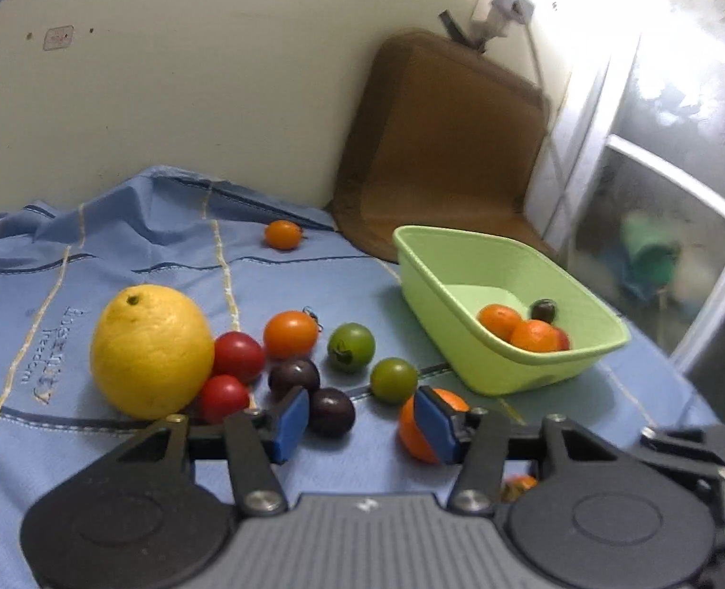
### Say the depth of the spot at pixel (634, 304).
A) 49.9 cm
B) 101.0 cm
A)

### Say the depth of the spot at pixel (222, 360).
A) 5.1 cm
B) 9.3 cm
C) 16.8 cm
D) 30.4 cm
C)

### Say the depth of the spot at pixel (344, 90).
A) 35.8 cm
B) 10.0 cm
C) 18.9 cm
A)

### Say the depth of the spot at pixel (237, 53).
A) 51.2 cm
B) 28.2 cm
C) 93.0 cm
B)

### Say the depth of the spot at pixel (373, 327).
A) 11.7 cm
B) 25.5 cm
B)

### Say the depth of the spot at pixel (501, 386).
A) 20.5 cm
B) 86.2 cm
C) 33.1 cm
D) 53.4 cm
A)

